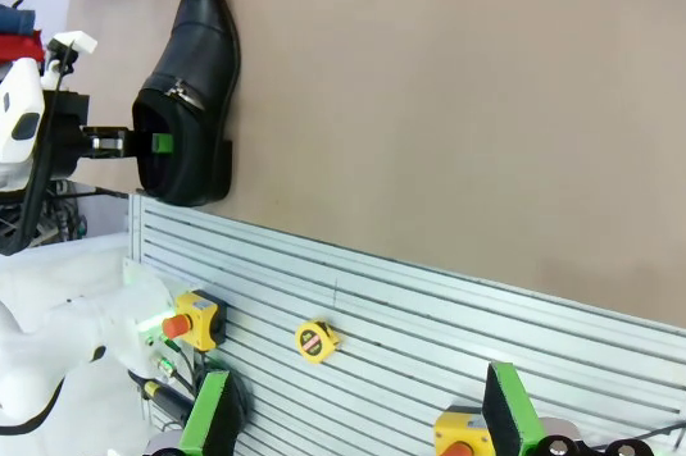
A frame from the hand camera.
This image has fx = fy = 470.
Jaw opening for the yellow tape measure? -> 0.058 metres or so.
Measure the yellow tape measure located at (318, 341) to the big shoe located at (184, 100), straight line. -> Just about 0.373 metres.
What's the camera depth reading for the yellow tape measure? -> It's about 0.649 metres away.
